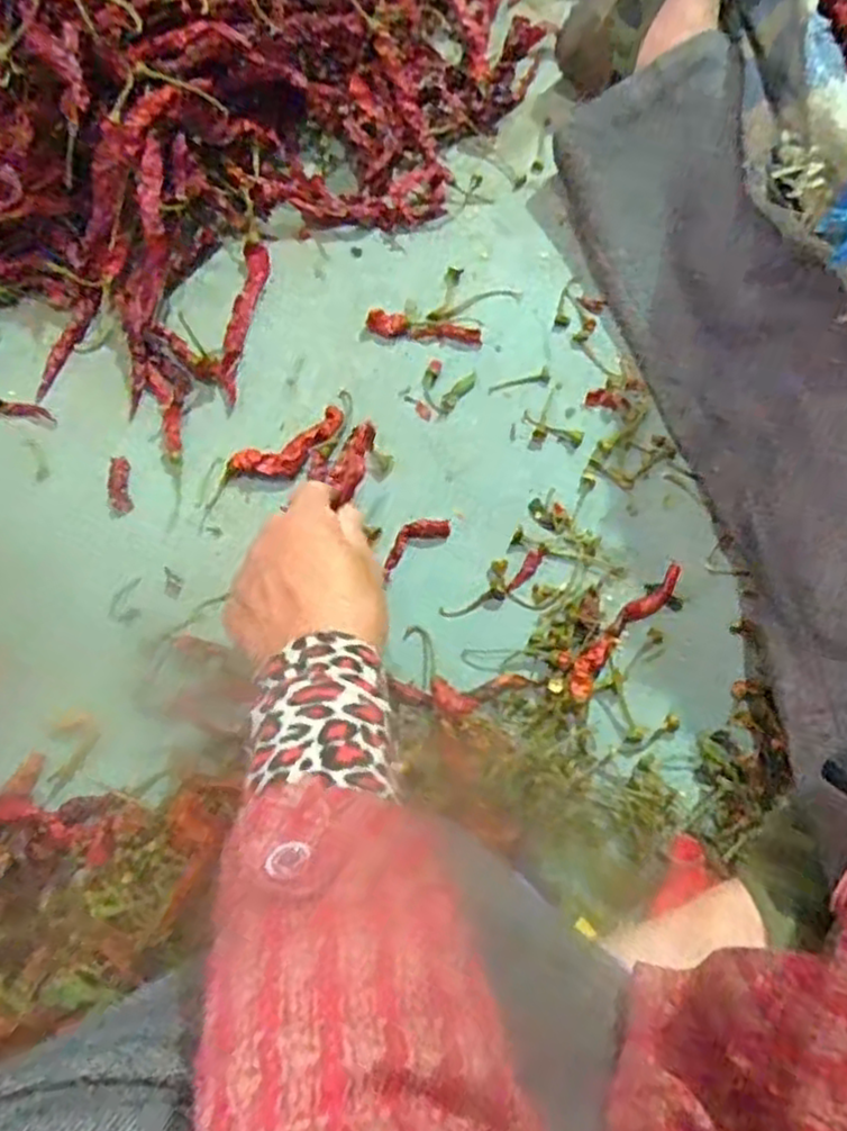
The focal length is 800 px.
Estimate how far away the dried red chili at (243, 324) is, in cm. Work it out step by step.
Endpoints: (262, 242), (225, 402)
True span ≈ 11.1 cm
Span in pixels = √((262 − 225)² + (402 − 242)²) = 164 px
Depth = focal length × true span / span in pixels = 800 × 11.1 / 164 = 54.1 cm
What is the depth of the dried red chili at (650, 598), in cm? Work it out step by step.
Endpoints: (623, 625), (681, 572)
True span ≈ 4.7 cm
Span in pixels = √((681 − 623)² + (625 − 572)²) = 79 px
Depth = focal length × true span / span in pixels = 800 × 4.7 / 79 = 47.6 cm
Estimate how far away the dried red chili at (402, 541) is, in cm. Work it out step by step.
Endpoints: (383, 568), (449, 521)
True span ≈ 4.9 cm
Span in pixels = √((449 − 383)² + (568 − 521)²) = 81 px
Depth = focal length × true span / span in pixels = 800 × 4.9 / 81 = 48.4 cm
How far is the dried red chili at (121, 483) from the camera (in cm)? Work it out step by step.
Endpoints: (116, 457), (121, 516)
True span ≈ 3.7 cm
Span in pixels = √((121 − 116)² + (516 − 457)²) = 59 px
Depth = focal length × true span / span in pixels = 800 × 3.7 / 59 = 50.2 cm
